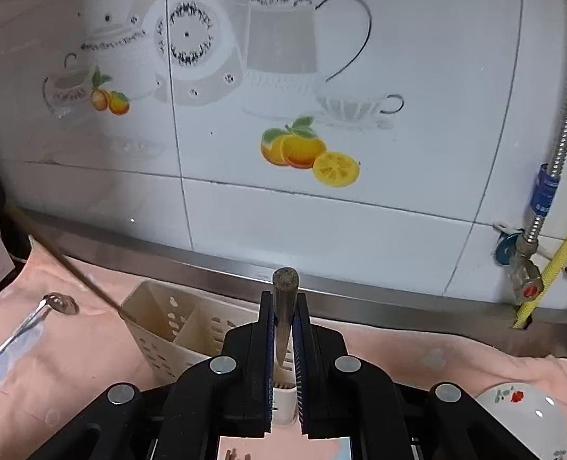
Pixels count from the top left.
How far would I have to move to get from the spoon near [25, 327] to the caddy near [168, 327] in a straight line?
1: 0.29 m
2: 0.61 m
=> 1: 0.29 m
How far into the scene is the spoon near [25, 327], counting from the camera?
1: 0.39 m
2: 0.28 m
=> 1: 0.39 m
In this picture, how far from the camera is the caddy near [168, 327]?
1: 1.41 m
2: 0.37 m
3: 2.75 m
4: 0.72 m
=> 2: 0.37 m
Estimate depth: the peach towel near [78, 390].
1: 0.21 m
2: 0.34 m
=> 2: 0.34 m
What is the direct line distance between pixel [167, 24] and pixel [98, 391]?
1: 0.29 m
2: 0.45 m
=> 2: 0.45 m
Tell me the distance from the camera to pixel [433, 213].
1: 0.31 m
2: 0.15 m
3: 0.07 m
4: 0.63 m
=> 1: 0.31 m
In this picture, how far from the camera is pixel [448, 273]?
1: 0.35 m
2: 0.23 m
=> 1: 0.35 m
distance the peach towel near [78, 390] and pixel [448, 273]
1: 1.06 m
2: 0.50 m
=> 2: 0.50 m
